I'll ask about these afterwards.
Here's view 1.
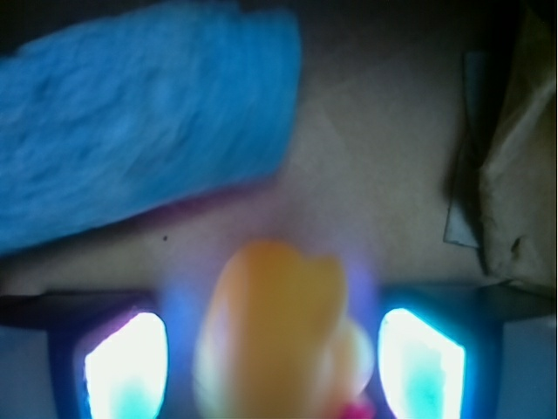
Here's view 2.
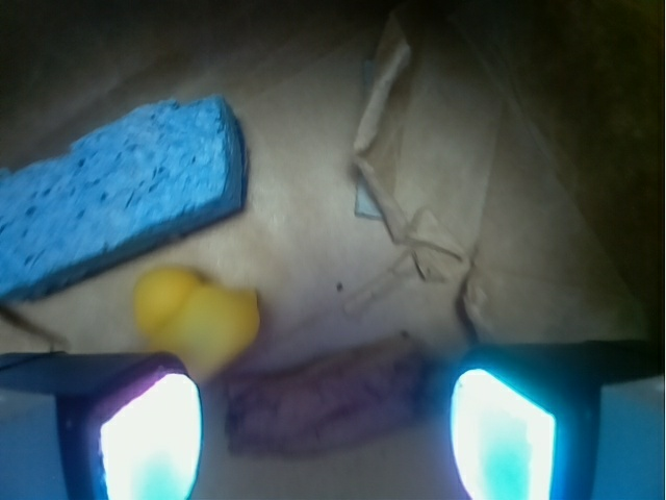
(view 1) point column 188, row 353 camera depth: 64 mm
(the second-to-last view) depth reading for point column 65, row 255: 62 mm
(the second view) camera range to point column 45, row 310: 102 mm
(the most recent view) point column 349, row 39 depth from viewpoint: 107 mm
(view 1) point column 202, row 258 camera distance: 63 mm
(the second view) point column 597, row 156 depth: 99 mm
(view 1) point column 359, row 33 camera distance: 61 mm
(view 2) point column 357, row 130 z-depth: 104 mm
